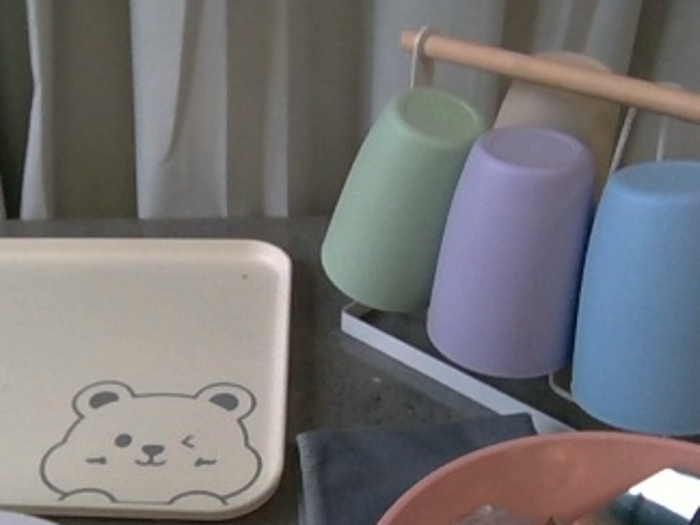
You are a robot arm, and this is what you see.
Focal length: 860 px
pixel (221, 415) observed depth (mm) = 470
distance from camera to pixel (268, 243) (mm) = 658
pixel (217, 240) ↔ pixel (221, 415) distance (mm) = 190
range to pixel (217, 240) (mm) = 630
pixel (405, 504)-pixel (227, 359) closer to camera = pixel (405, 504)
